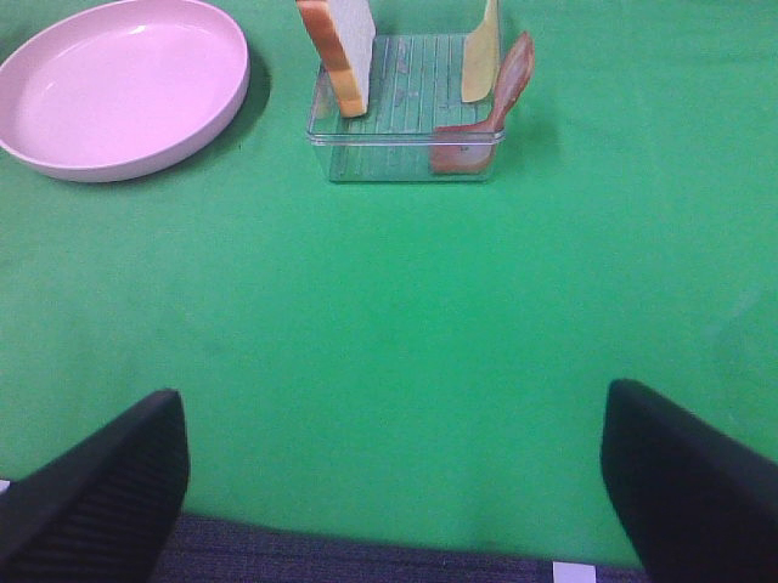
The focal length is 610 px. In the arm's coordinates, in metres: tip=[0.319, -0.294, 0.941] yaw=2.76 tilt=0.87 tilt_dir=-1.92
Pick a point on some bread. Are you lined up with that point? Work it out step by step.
Bread: at (342, 27)
Where the gripper would land if lowered straight down: (396, 535)
Gap right in the picture ≈ -0.033 m
Gap up in the picture ≈ 0.321 m
Picture right, in the arm's axes = (cos(yaw), sin(yaw)) = (cos(2.76), sin(2.76)) = (-0.928, 0.372)
Picture up, in the arm's axes = (-sin(yaw), cos(yaw)) = (-0.372, -0.928)
Move = gap right · picture right + gap up · picture up = -0.033 · (-0.928, 0.372) + 0.321 · (-0.372, -0.928) = (-0.089, -0.310) m
New position = tip + move = (0.319, -0.294) + (-0.089, -0.310) = (0.230, -0.604) m
Distance to move = √((-0.089)² + (-0.310)²) = 0.323 m
Lined up (within 0.02 m)? 0.323 ≥ 0.02, so no
